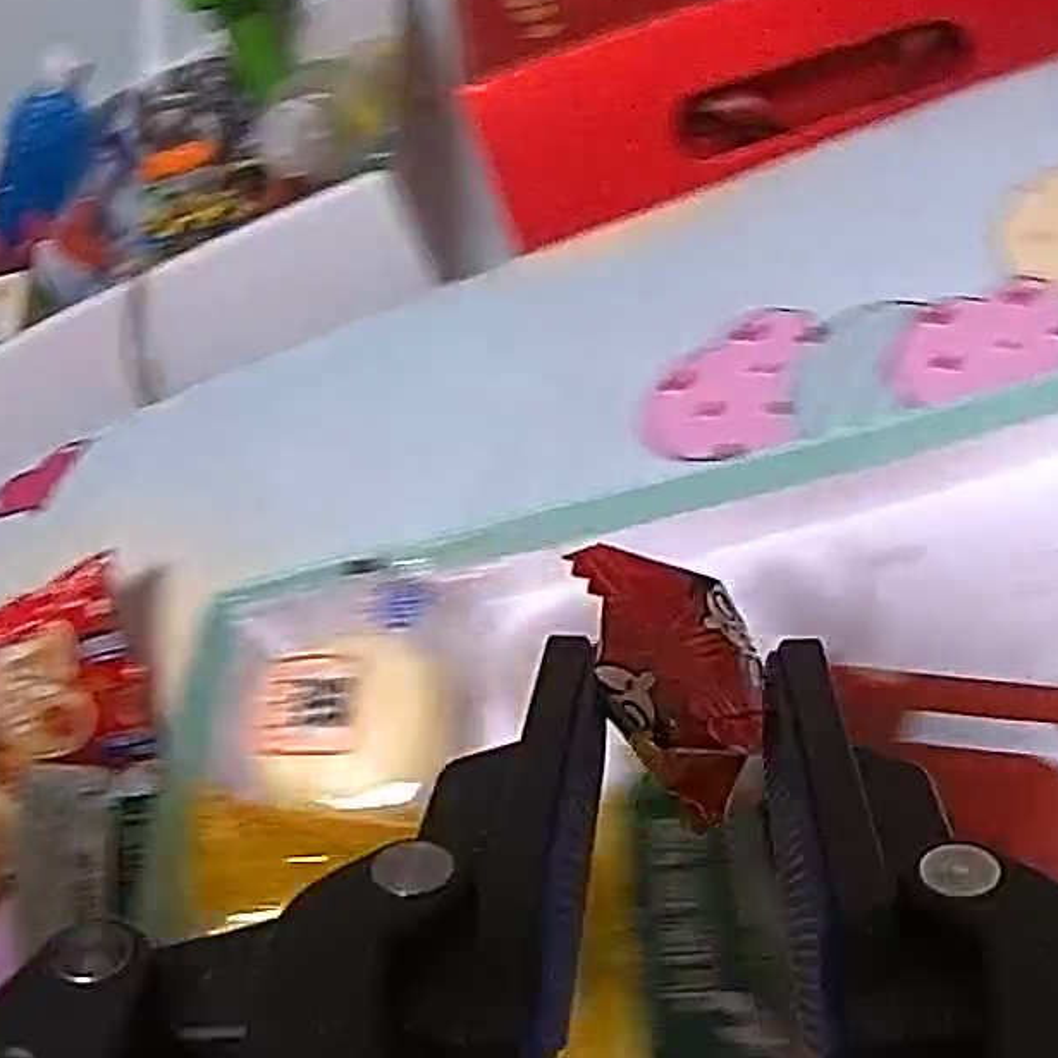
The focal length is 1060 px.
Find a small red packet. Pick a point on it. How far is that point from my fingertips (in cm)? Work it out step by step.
Where the fingertips would meet: at (678, 681), depth ~ 12.9 cm
Small red packet: at (675, 654), depth ~ 11.8 cm
Forward = object depth - fingertip depth = 11.8 - 12.9 = -1.1 cm
Right of the fingertips ~ -0.1 cm
Down from the fingertips ~ -0.6 cm
Distance = sqrt(forward**2 + right**2 + down**2) = sqrt((-1.1)**2 + (-0.1)**2 + (-0.6)**2) = 1.3 cm
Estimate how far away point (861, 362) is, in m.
0.34
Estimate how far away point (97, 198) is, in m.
0.63
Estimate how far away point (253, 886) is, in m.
0.20
